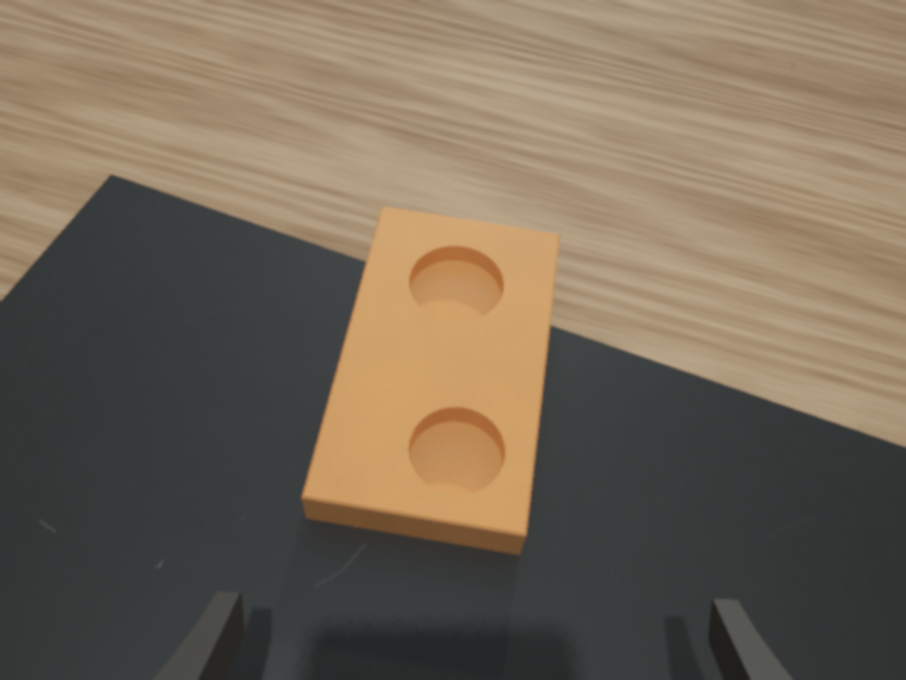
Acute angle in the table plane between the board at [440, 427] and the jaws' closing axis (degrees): 82
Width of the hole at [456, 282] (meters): 0.025
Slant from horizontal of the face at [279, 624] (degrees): 0
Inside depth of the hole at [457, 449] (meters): 0.007
